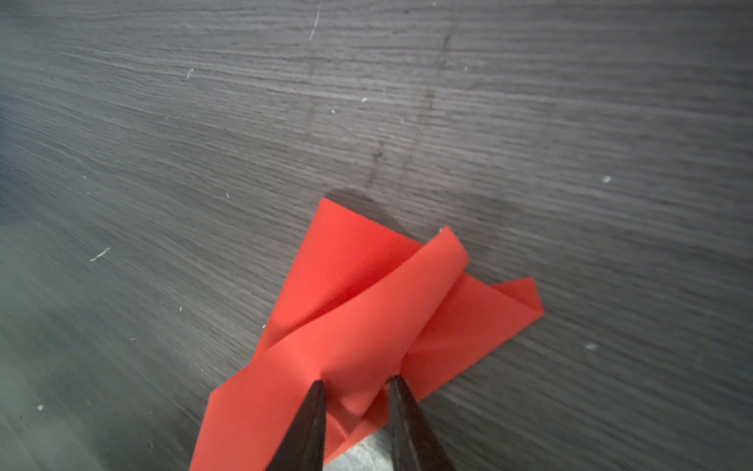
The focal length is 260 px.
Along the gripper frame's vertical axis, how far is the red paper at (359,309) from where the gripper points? Up: 2.7 cm
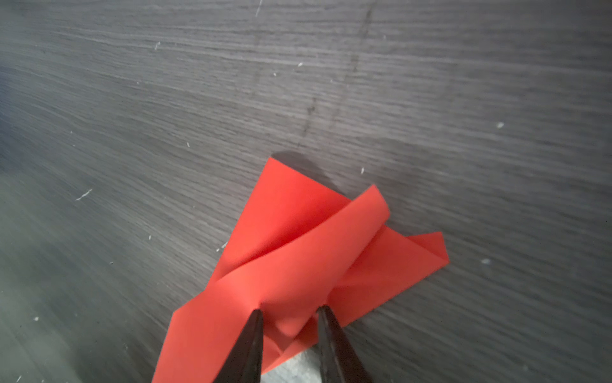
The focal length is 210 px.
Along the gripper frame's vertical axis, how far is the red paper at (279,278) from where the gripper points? Up: 1.6 cm
